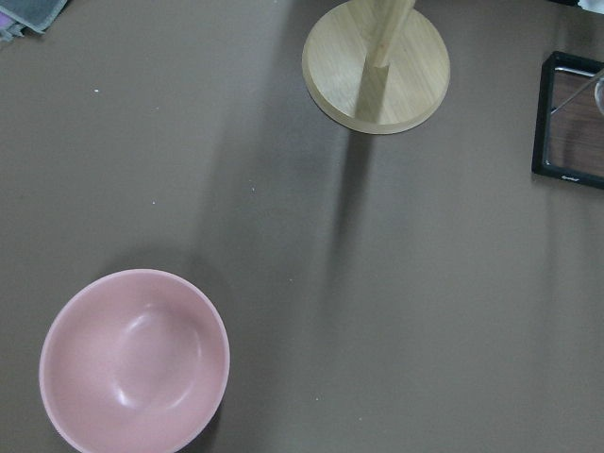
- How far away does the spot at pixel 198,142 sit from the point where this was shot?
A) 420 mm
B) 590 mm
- A
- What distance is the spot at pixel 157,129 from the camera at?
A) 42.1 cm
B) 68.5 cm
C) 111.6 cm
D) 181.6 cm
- A
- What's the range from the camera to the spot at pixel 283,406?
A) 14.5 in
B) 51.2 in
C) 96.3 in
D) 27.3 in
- A
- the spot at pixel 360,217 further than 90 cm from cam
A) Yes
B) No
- B
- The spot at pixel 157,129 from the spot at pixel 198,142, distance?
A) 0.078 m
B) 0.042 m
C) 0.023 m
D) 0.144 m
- B
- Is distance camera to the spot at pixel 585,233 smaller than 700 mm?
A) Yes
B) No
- A
